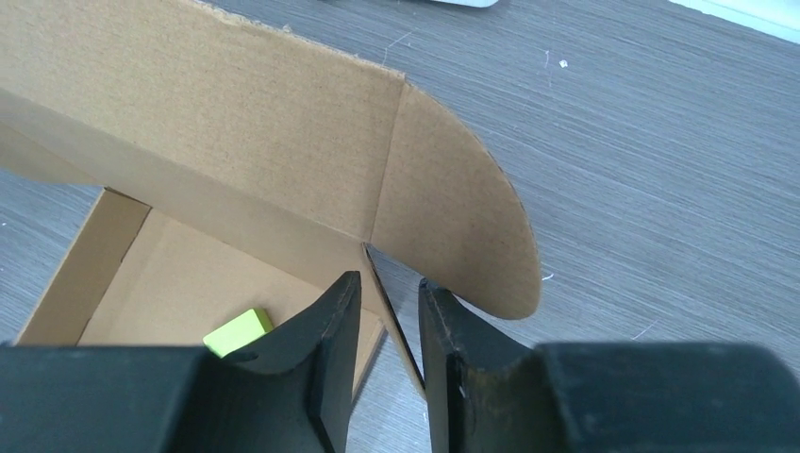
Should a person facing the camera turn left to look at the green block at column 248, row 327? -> No
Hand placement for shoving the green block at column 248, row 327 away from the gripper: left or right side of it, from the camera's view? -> Right
